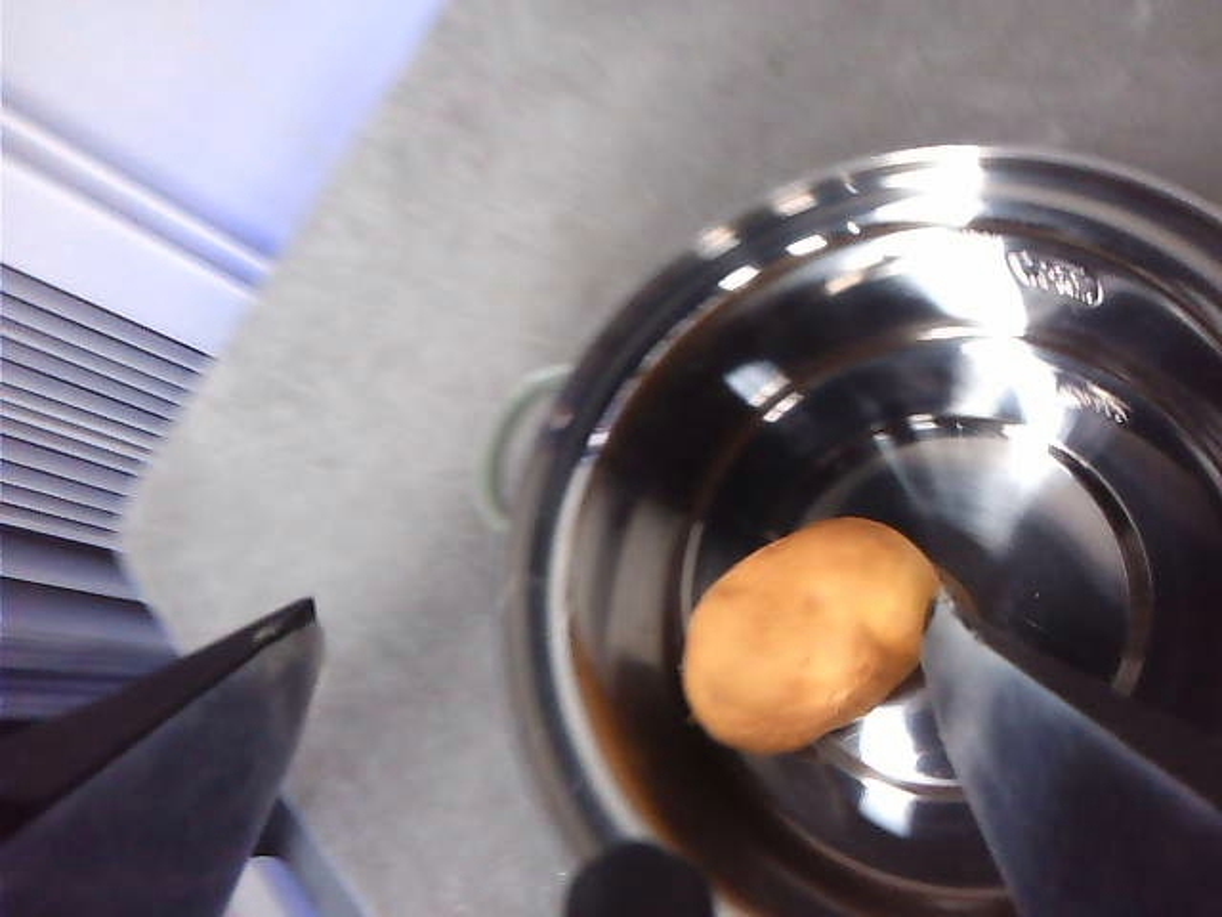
Along its longest axis, how long is the potato (centimeters)? Tell me briefly. Answer: 8.9 cm, roughly.
Tell me how wide the potato is. Answer in centimeters. Tell me briefly. Answer: Probably around 5.9 cm.
Let me know the depth of the potato. Answer in centimeters. Tell me briefly. Answer: About 25.7 cm.
